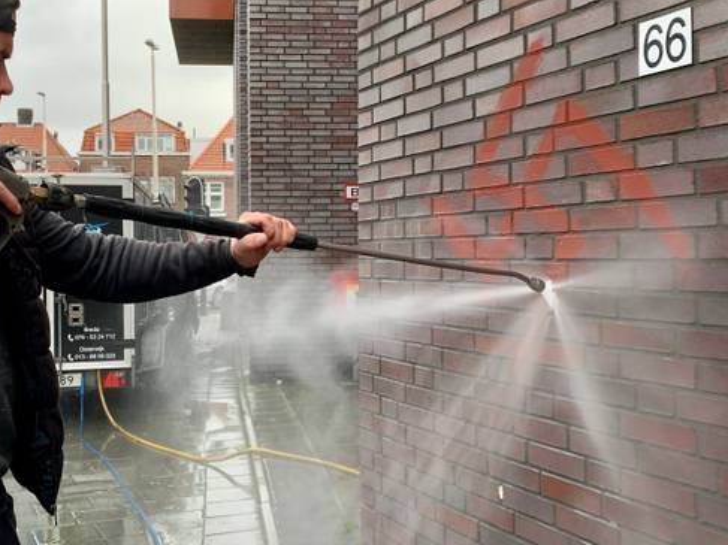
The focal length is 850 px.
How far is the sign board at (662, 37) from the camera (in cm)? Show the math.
Edges: (690, 8), (638, 75)
True size: about 22.0 cm
Apparent size = sqrt((690 - 638)^2 + (75 - 8)^2) = 85 px
Depth = focal length * true size / apparent size = 850 * 22.0 / 85 = 220.0 cm
